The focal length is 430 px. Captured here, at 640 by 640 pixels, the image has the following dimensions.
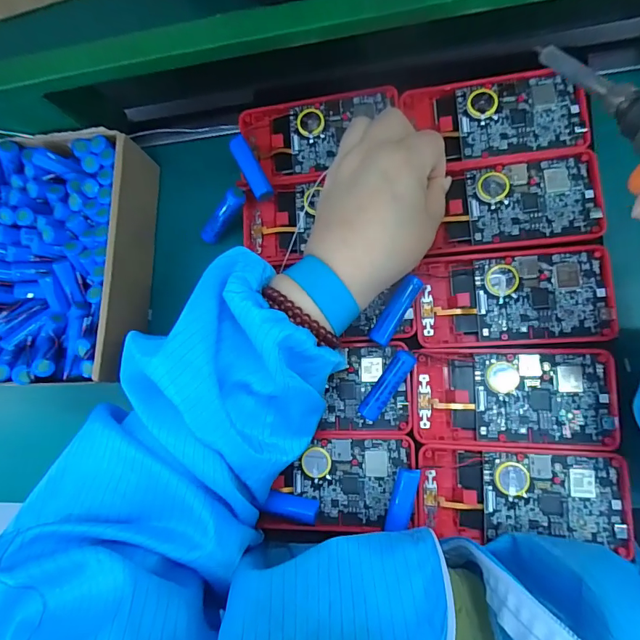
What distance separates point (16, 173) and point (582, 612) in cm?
46.3

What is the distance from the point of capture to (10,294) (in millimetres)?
350

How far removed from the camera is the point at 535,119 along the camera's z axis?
0.302 meters

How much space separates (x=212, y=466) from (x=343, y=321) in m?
0.109

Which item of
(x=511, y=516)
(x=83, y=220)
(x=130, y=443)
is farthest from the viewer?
(x=83, y=220)

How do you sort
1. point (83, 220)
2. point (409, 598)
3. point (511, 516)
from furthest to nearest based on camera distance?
1. point (83, 220)
2. point (511, 516)
3. point (409, 598)

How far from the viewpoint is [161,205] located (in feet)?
1.223

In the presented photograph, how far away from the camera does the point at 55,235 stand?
1.086 feet

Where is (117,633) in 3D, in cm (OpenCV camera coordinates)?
(-8.2, 12.7, 17.5)

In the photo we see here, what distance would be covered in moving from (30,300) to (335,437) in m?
0.271

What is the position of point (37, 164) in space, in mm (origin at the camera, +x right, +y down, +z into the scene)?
(-222, -122, 341)

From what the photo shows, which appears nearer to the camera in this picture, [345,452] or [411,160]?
[411,160]

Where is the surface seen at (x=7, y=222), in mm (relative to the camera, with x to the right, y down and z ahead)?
(-244, -76, 339)

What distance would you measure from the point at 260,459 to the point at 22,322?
0.249 metres

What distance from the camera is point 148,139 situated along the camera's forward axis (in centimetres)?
37.8

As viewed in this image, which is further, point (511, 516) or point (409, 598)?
point (511, 516)

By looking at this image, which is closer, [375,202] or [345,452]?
[375,202]

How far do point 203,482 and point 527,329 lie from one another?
0.221 meters

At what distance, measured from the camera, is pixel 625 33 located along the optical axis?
32.3cm

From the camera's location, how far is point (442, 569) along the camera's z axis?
19.1 centimetres

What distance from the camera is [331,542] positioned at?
215 millimetres

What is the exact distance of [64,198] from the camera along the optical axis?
1.100ft

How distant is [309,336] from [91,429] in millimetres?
139
